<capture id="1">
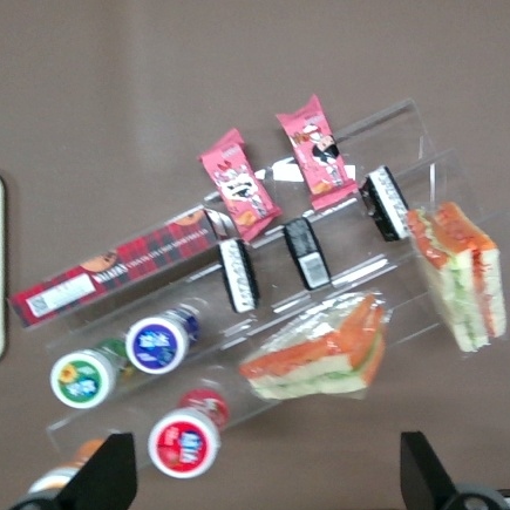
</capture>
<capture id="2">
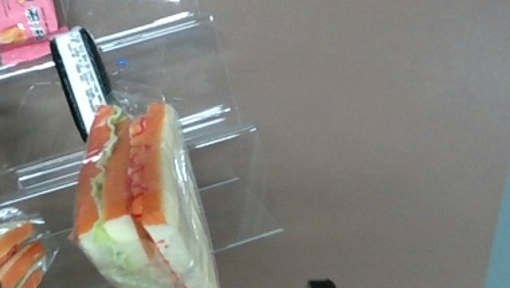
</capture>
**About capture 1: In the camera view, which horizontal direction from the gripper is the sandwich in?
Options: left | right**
right

